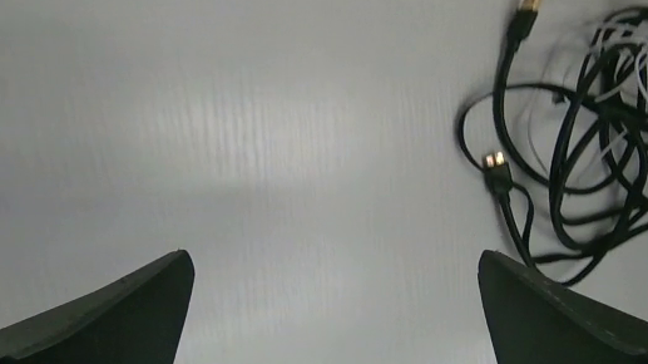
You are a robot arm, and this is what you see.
teleop check: sideways distance from claw to the gold-tipped plug at [530, 1]?
a. left 134mm
b. right 134mm

b

How far forward until the jaws are level with the gold-tipped plug at [530, 1]?
a. 141mm
b. 214mm

b

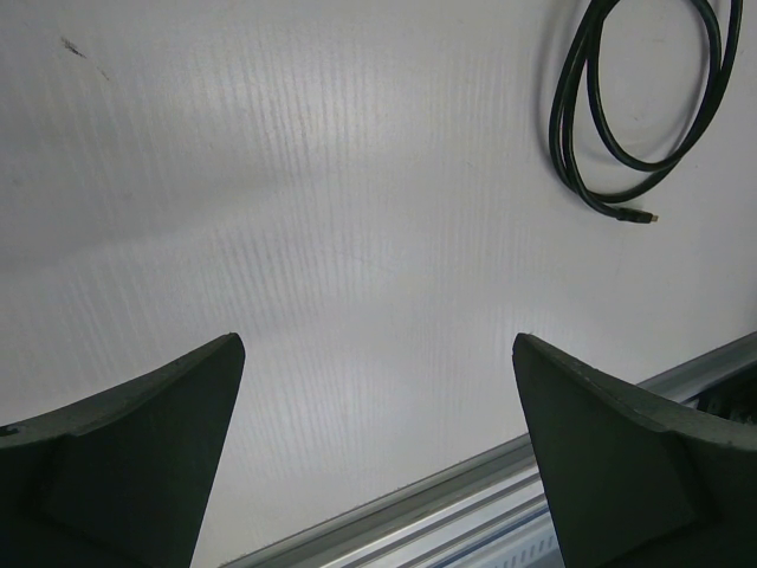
teleop check: sideways distance from claw to the aluminium rail at [473, 509]?
a. left 74mm
b. right 74mm

b

How far forward until the jaws are level with the aluminium rail at [473, 509]?
a. 16mm
b. 28mm
c. 95mm
d. 52mm

a

